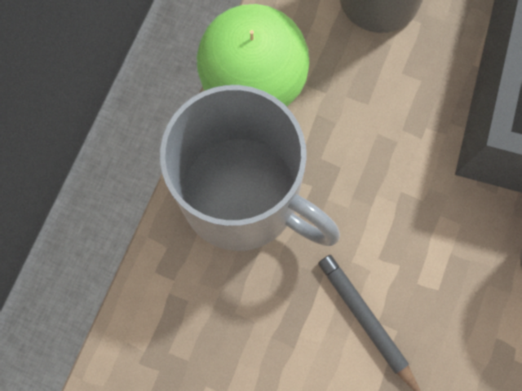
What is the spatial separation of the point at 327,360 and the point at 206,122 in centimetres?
18.5

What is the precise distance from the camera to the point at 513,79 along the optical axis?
44.2 cm

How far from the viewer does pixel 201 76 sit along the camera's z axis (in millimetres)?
474

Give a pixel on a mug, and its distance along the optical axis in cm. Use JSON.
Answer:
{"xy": [241, 169], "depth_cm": 50.3}

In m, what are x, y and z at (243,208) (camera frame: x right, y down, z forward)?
(-0.013, 0.010, 0.496)

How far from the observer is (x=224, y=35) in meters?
0.455

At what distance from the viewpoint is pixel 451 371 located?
1.555ft

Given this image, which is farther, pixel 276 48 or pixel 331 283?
pixel 331 283

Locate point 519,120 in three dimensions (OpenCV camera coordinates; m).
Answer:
(0.194, -0.057, 0.512)

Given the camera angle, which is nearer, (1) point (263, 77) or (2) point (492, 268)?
(1) point (263, 77)

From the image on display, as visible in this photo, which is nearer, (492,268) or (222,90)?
(222,90)

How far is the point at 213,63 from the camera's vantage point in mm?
458

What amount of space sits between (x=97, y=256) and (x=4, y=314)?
0.194 meters

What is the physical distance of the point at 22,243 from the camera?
120.7 cm

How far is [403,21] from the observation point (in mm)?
514

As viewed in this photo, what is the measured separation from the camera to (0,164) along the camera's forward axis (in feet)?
3.335

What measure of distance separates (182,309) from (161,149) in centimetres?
13.5

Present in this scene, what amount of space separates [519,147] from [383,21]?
0.144m
